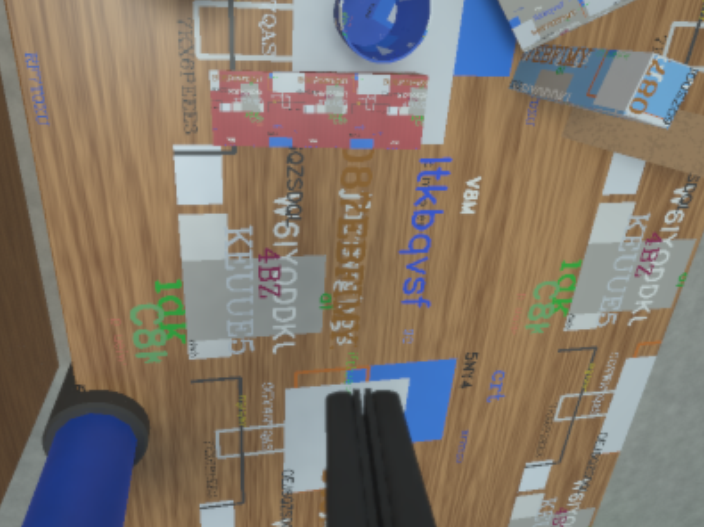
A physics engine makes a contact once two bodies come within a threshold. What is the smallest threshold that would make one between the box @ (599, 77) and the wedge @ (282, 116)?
7.9 cm
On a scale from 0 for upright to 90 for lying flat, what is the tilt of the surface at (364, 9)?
90°
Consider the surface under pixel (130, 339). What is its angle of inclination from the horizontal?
0°
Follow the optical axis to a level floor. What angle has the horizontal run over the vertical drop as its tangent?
30°
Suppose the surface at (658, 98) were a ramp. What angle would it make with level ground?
0°
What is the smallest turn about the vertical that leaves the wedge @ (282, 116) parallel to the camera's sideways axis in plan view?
4°
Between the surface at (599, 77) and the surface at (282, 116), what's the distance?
21.0 cm
